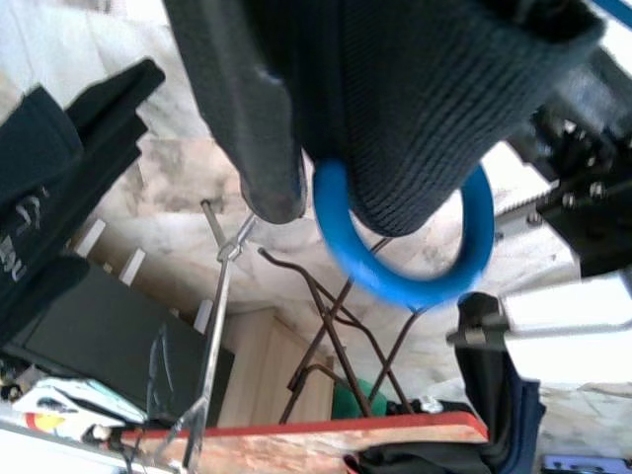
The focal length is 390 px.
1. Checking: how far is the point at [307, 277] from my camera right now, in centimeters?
I'd estimate 124.7 centimeters.
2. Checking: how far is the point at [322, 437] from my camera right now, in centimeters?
I'd estimate 76.9 centimeters.
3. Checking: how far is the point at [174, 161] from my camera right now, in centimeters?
I'd estimate 115.6 centimeters.
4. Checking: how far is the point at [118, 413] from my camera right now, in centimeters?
I'd estimate 126.5 centimeters.
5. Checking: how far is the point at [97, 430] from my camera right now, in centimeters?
I'd estimate 141.5 centimeters.
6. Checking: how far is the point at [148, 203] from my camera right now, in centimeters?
I'd estimate 131.2 centimeters.
